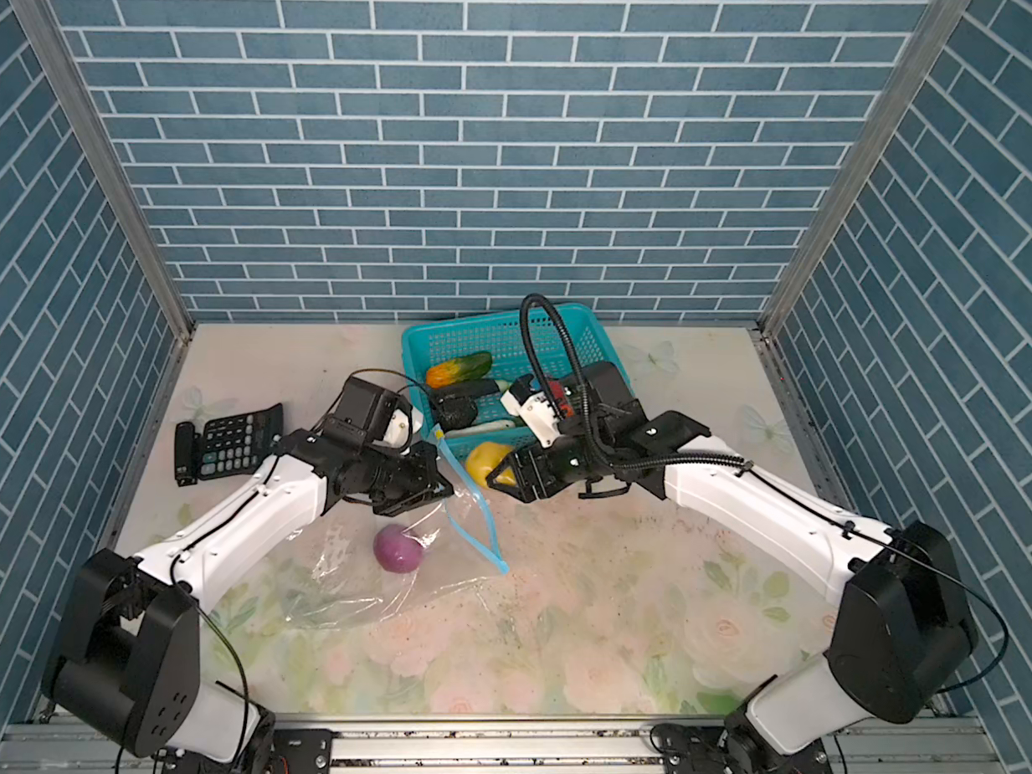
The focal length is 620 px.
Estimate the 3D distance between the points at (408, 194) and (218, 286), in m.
0.435
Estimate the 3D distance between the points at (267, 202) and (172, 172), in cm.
15.2
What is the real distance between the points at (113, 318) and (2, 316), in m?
0.252
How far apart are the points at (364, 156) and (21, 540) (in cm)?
72.9
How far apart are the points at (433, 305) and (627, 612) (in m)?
0.667
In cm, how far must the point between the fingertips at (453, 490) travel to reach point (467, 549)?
7.9
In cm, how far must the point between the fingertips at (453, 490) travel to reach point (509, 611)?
19.9
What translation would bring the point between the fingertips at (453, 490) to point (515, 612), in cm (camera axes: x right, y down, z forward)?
8.8, 17.9, 4.0
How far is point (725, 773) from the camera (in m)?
0.743
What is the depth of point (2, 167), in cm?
77.9
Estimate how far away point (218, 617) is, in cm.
87.3
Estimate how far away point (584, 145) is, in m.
0.973
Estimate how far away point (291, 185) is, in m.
1.025
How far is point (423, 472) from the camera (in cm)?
74.3
